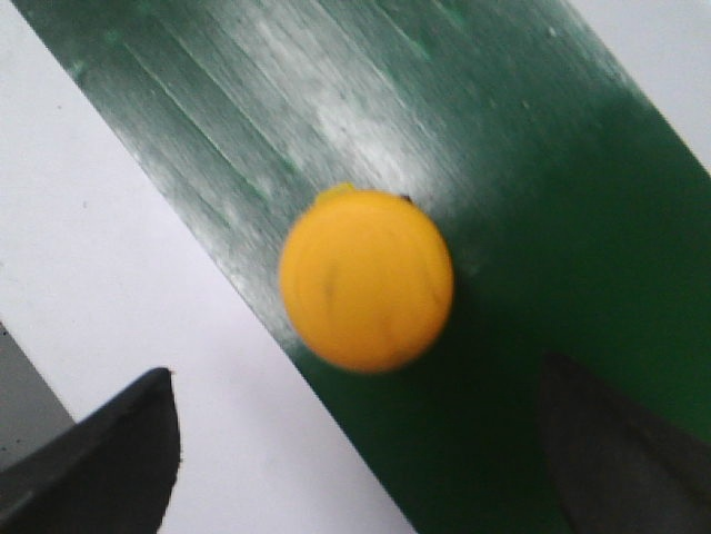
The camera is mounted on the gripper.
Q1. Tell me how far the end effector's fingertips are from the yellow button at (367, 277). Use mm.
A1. 32

